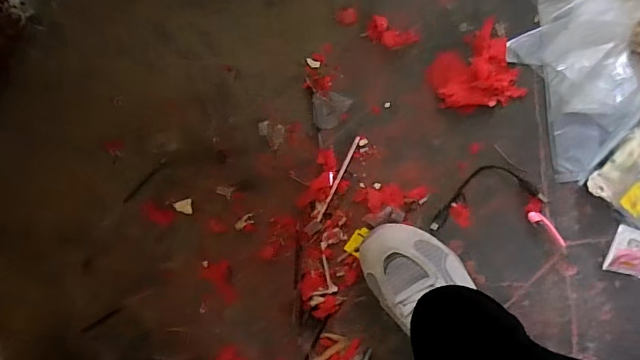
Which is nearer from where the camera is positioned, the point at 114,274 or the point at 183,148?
the point at 183,148

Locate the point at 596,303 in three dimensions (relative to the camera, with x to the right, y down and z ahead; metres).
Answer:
(0.322, 0.144, 0.502)

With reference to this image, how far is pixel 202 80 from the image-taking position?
573 mm

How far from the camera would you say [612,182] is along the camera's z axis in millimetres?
463

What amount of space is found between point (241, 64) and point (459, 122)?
0.28 meters

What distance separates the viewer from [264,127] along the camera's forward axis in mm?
555

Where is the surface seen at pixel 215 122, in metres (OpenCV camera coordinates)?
(-0.138, -0.077, 0.569)

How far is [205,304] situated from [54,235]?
0.886ft

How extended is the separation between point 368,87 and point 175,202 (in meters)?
0.30

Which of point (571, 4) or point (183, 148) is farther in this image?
point (183, 148)

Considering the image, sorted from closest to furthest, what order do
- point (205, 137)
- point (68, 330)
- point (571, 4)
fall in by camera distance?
point (571, 4)
point (205, 137)
point (68, 330)

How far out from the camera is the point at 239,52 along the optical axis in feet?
1.84

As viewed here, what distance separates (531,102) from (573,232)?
0.16m

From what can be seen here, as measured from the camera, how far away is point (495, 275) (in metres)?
0.51

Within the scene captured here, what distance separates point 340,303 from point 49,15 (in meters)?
0.59

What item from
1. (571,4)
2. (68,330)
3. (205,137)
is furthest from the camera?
(68,330)

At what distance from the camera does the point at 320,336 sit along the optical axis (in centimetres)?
54.4

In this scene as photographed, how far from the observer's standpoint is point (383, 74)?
527 millimetres

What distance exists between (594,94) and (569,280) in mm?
213

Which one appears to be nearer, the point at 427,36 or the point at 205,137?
the point at 427,36

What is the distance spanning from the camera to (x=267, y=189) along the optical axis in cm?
55.8

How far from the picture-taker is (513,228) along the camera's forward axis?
19.85 inches

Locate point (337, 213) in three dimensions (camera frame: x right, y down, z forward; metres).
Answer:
(0.022, 0.042, 0.538)
